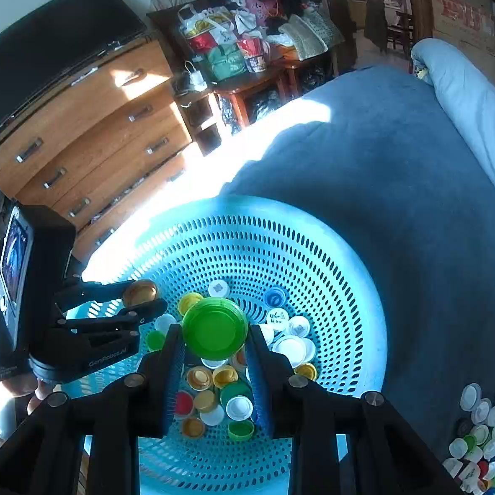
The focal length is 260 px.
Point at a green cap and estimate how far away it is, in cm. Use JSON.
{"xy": [215, 326], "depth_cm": 11.4}
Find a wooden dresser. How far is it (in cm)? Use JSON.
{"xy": [90, 143], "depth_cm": 81.7}
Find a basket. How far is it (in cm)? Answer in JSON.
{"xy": [300, 252], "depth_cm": 28.7}
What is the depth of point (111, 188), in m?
1.002
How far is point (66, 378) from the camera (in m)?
0.132
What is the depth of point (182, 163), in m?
1.132
